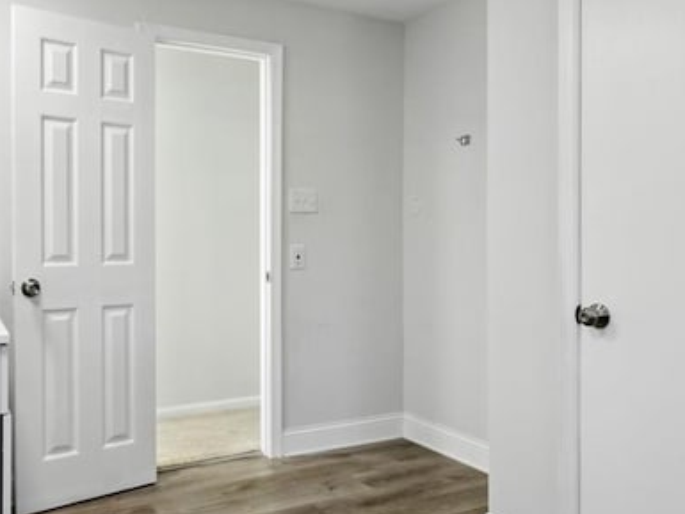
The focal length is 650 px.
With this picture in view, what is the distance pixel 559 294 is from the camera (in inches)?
81.8

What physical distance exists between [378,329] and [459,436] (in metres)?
0.71

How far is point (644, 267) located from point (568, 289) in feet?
0.82

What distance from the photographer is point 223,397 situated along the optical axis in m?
4.21

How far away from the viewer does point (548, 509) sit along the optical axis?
7.06 ft

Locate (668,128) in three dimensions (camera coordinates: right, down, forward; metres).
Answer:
(0.85, -0.34, 1.78)

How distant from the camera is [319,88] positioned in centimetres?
343

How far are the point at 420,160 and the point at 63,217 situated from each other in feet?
6.21

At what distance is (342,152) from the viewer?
3.51 metres

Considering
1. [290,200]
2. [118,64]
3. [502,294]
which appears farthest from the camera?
[290,200]

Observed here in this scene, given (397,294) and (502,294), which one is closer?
(502,294)

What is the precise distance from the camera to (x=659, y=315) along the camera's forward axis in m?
1.81

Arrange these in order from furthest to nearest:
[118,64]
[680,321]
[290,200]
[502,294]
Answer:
[290,200] → [118,64] → [502,294] → [680,321]

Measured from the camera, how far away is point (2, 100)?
8.44 ft

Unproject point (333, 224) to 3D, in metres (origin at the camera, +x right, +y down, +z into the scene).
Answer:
(-0.05, -0.17, 3.49)

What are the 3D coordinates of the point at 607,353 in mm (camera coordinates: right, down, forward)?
(761, 277, 1950)

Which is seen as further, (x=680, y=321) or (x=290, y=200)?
(x=290, y=200)

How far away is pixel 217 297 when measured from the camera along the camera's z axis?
4198 mm

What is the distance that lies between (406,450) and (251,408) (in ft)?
4.02

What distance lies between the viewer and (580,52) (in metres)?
2.00

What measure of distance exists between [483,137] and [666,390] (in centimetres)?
166

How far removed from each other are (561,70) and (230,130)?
257 cm

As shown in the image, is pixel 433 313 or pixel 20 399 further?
pixel 433 313
